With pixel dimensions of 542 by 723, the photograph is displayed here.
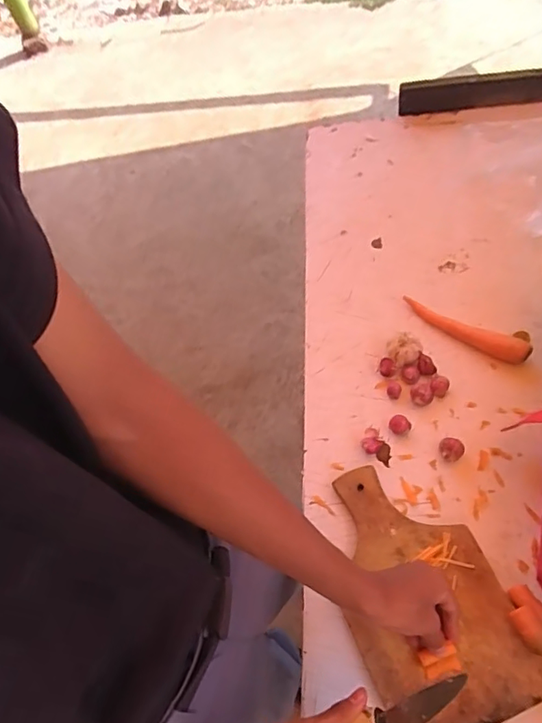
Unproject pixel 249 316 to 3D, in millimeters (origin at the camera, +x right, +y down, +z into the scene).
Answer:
(-65, -133, 1797)

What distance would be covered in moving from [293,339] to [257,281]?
0.29m

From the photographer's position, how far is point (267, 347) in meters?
1.72

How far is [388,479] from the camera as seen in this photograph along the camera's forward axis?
0.59 meters

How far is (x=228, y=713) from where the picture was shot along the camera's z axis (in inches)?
16.94

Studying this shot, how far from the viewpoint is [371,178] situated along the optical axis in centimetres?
89.0

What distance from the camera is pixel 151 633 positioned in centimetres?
31.7

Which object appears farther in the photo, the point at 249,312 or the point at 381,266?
the point at 249,312

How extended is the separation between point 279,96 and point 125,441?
92.78 inches

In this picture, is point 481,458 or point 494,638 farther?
point 481,458

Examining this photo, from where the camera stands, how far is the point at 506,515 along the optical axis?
0.55m

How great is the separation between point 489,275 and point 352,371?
243 millimetres

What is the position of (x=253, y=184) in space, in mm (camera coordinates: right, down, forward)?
(-51, -619, 2085)

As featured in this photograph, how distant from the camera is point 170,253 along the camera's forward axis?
2041 mm

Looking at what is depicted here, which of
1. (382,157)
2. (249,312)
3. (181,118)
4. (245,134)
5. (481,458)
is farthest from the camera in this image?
(181,118)

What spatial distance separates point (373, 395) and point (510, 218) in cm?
35.7

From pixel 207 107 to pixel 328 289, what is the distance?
2.02 m

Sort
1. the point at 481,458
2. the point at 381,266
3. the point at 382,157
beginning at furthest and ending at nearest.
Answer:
the point at 382,157
the point at 381,266
the point at 481,458

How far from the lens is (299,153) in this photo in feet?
6.71

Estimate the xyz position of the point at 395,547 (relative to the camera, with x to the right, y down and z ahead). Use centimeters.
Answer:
(13.8, 20.6, 53.8)

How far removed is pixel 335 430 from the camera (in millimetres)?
642

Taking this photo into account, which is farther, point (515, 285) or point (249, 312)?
point (249, 312)

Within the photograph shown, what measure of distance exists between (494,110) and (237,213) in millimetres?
1222
